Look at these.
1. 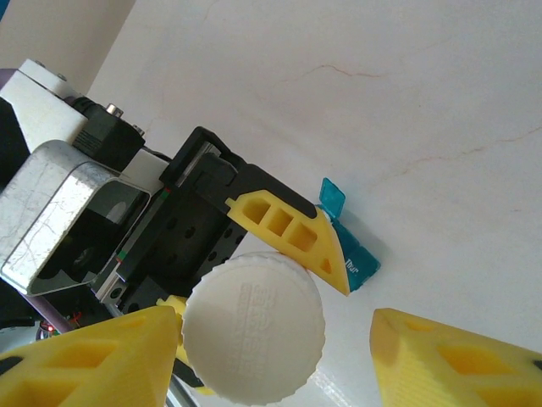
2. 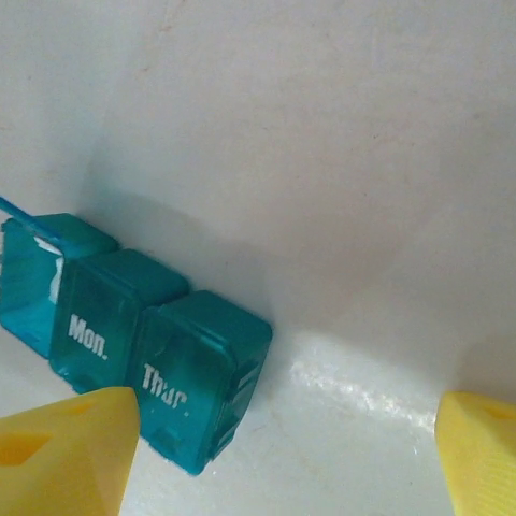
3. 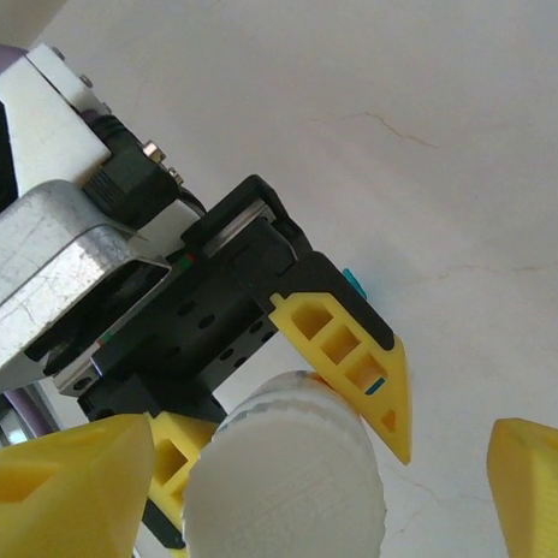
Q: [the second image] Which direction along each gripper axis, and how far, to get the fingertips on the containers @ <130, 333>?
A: Left 39 millimetres, up 8 millimetres, forward 16 millimetres.
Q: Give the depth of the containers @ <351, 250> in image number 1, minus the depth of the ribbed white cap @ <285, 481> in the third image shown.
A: 219 millimetres.
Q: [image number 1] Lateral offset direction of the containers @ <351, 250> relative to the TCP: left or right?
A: Right.
